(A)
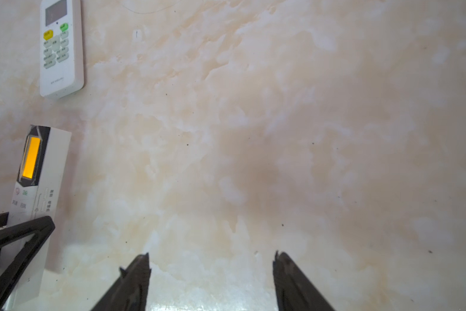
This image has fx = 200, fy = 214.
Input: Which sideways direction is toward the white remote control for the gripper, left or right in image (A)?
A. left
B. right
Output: A. left
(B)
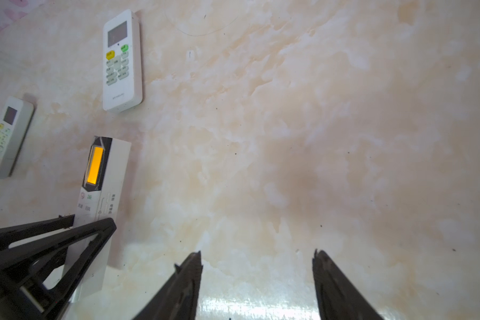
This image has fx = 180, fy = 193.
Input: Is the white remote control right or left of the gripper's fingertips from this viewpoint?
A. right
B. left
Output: B. left
